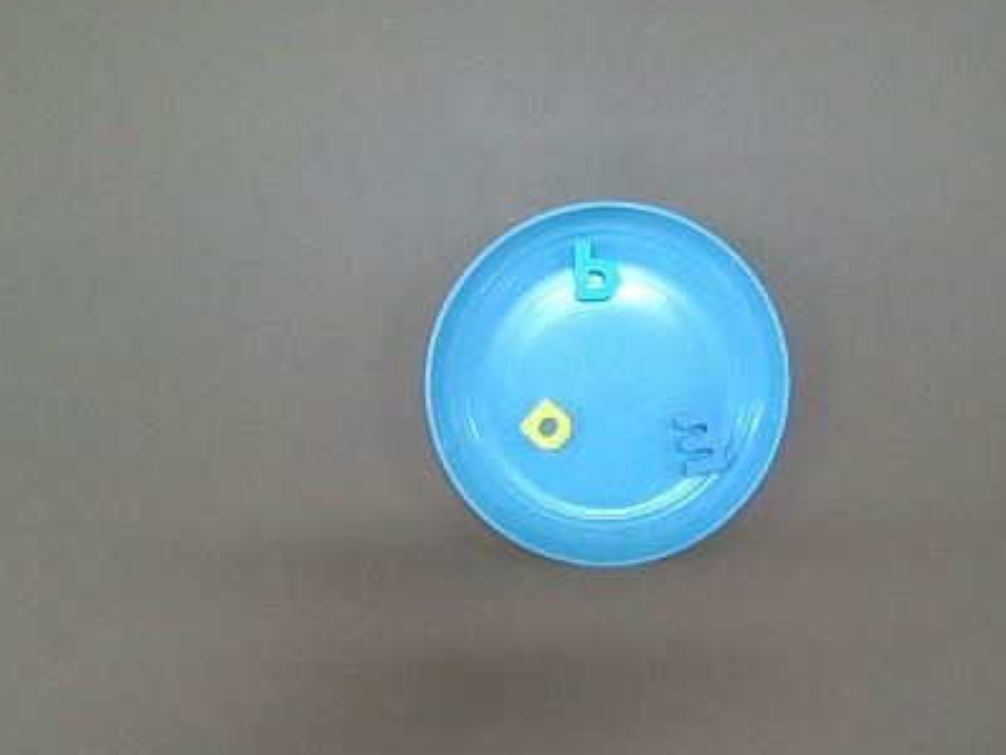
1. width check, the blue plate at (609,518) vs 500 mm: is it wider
no
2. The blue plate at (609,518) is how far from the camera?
The depth is 55.6 cm.
